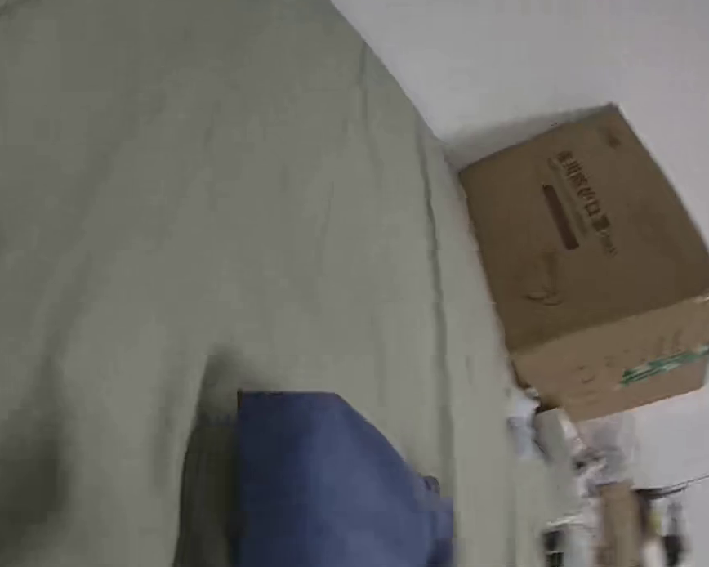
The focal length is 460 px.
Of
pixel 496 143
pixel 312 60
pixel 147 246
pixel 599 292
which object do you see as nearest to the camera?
pixel 147 246

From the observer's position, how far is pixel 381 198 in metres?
0.530

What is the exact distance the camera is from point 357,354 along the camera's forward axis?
0.335 m

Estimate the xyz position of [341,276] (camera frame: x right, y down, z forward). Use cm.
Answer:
(-1.0, -0.6, 36.2)

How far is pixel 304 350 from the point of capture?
279 mm

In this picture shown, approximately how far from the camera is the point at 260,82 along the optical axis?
0.386m

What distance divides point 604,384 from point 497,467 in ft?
2.091

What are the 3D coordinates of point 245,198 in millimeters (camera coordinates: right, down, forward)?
(-67, -55, 290)

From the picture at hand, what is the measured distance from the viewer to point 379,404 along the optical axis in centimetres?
33.5

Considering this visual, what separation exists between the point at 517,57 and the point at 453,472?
3.284ft

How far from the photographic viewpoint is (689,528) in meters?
2.316

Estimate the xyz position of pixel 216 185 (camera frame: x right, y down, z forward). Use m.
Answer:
(-0.080, -0.062, 0.271)

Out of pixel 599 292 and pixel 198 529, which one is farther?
pixel 599 292

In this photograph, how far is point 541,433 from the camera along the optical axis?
1.067 metres

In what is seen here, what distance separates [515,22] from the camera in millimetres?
953

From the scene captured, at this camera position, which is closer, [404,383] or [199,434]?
[199,434]

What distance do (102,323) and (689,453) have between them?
3319 mm

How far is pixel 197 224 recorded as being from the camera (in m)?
0.240

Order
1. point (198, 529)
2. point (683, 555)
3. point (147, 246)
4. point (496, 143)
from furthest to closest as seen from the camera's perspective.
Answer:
point (683, 555)
point (496, 143)
point (147, 246)
point (198, 529)

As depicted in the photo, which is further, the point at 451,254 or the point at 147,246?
the point at 451,254

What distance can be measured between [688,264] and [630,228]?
0.156 metres

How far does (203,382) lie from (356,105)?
20.07 inches

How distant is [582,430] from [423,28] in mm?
1265
